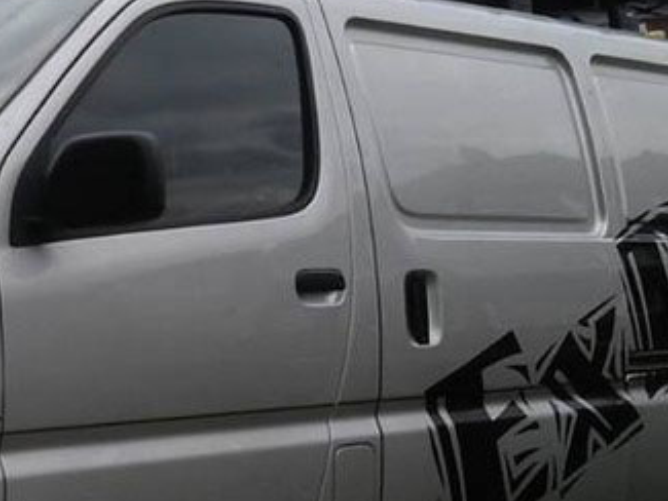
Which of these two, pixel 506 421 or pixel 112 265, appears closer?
pixel 112 265

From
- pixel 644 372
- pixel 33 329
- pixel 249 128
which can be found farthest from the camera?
pixel 644 372

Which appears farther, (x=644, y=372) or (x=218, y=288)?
(x=644, y=372)

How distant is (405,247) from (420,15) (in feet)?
2.64

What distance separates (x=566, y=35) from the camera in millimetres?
5973

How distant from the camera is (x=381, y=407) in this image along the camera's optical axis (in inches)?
187

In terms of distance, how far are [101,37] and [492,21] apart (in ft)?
5.83

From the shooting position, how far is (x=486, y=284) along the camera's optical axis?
5154 mm

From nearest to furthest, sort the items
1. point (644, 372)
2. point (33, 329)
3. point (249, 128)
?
point (33, 329) < point (249, 128) < point (644, 372)

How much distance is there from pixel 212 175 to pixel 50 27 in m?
0.55

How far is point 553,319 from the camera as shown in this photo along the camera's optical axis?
543cm

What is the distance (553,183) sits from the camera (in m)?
5.60

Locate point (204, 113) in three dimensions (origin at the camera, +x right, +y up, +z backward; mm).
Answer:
(-331, 350, -4495)

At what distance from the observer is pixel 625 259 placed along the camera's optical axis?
5.82 m

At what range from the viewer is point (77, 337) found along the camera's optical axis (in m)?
3.92

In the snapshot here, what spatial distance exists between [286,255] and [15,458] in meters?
1.03

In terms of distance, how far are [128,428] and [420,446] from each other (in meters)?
1.08

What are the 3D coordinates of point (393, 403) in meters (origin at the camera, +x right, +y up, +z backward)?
(0.16, -0.42, -4.80)

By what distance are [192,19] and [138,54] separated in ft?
0.84

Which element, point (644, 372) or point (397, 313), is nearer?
point (397, 313)

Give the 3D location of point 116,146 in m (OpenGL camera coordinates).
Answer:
(-0.49, 0.23, -3.91)

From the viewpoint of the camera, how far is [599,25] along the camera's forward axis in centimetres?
667

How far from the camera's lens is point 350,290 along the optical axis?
4675mm
